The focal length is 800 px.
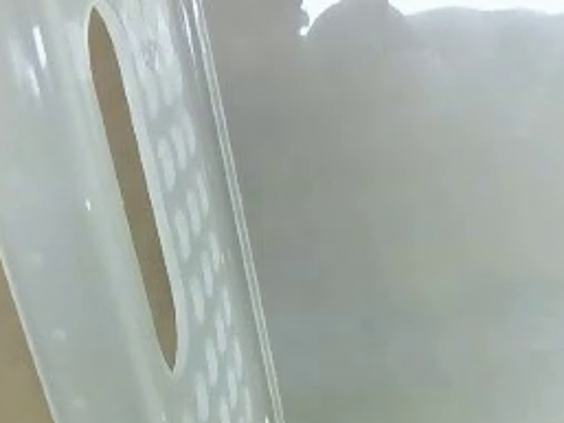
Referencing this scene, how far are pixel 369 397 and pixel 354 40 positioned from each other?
0.269ft

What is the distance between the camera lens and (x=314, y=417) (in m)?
0.18

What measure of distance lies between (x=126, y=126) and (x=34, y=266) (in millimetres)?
77

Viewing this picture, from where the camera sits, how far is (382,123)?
0.16 meters

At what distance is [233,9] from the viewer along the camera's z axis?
0.16 metres

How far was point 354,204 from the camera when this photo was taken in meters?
0.17

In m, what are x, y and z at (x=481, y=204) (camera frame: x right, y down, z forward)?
(0.043, -0.002, 0.169)

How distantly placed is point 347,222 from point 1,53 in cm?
9.9

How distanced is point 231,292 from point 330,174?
3.2 centimetres

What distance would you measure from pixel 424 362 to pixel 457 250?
28 millimetres

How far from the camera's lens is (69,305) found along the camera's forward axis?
0.09 metres

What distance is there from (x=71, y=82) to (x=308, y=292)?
9.6 cm

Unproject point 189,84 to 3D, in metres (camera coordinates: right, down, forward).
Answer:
(-0.018, -0.025, 0.155)

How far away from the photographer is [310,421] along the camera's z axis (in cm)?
18.3

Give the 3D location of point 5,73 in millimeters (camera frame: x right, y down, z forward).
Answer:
(-30, -16, 84)

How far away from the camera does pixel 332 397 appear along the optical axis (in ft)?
0.60

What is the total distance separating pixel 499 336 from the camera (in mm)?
178

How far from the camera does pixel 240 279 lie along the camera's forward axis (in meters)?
0.17
